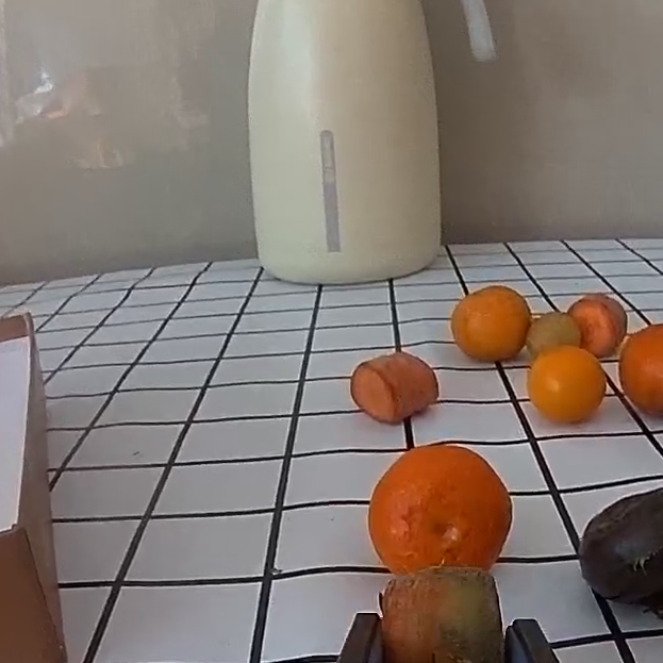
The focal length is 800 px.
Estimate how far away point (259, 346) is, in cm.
41.4
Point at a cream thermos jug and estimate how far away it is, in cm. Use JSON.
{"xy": [338, 72], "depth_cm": 45.7}
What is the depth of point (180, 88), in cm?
57.2
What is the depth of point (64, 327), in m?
0.46
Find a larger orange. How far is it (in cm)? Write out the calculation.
Pixel: (492, 322)
Edge pixels: (450, 323), (530, 323)
Apparent size = 530 - 450 = 80 px
True size ≈ 3.7 cm
Depth = focal length × true size / apparent size = 800 × 3.7 / 80 = 37.0 cm
